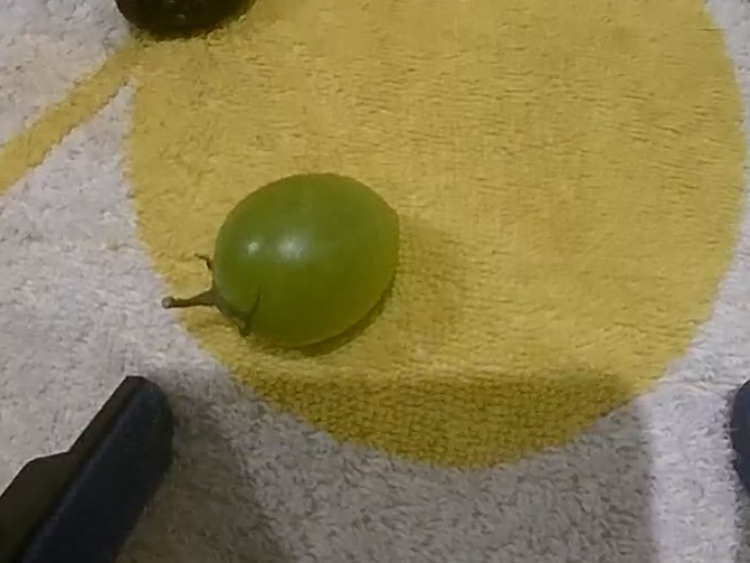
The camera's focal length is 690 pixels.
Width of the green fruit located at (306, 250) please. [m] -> 0.026 m.
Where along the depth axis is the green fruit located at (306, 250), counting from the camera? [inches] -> 3.9 in.
